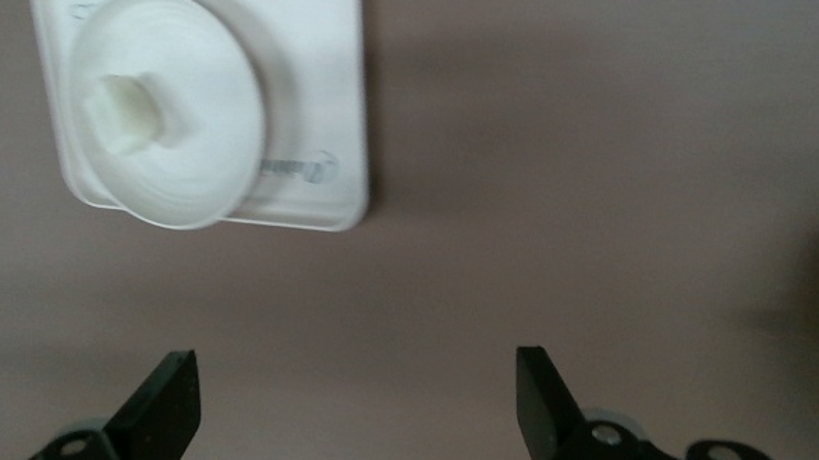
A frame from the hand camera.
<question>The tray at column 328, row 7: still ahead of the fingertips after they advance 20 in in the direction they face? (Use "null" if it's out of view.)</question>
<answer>no</answer>
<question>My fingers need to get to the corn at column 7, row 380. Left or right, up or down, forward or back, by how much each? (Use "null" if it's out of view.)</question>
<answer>null</answer>
